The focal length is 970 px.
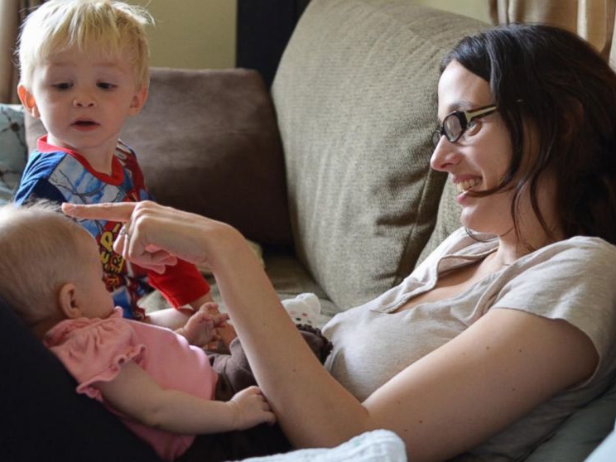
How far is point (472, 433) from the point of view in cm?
121

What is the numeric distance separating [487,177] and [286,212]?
139 centimetres

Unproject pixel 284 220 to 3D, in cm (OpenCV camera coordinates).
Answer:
(-7, -3, 278)

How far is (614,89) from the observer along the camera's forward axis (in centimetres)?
141

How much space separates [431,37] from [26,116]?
51.5 inches

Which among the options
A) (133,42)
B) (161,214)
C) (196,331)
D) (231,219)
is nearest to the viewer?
(161,214)

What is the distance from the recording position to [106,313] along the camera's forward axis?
4.26ft

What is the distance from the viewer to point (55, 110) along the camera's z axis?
1841 millimetres

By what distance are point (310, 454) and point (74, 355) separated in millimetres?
320

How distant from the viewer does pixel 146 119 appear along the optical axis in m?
2.86

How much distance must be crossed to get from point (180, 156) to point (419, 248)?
0.99 m

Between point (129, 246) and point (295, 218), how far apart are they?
4.67 feet

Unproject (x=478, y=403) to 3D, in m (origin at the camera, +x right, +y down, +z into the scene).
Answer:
(0.21, 0.21, 1.20)

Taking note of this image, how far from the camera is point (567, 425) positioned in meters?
1.25

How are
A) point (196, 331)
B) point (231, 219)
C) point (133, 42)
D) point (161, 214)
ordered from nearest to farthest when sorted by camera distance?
point (161, 214) < point (196, 331) < point (133, 42) < point (231, 219)

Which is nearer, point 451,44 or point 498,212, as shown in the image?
point 498,212

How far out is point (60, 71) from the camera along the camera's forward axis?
185cm

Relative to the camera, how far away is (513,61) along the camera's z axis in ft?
4.63

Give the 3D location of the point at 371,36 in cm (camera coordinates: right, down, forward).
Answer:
(16, -49, 244)

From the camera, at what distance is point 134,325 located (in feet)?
4.33

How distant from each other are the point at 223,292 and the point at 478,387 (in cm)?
35

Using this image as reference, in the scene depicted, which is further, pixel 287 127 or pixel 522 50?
pixel 287 127

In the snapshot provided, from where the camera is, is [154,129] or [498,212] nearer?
[498,212]
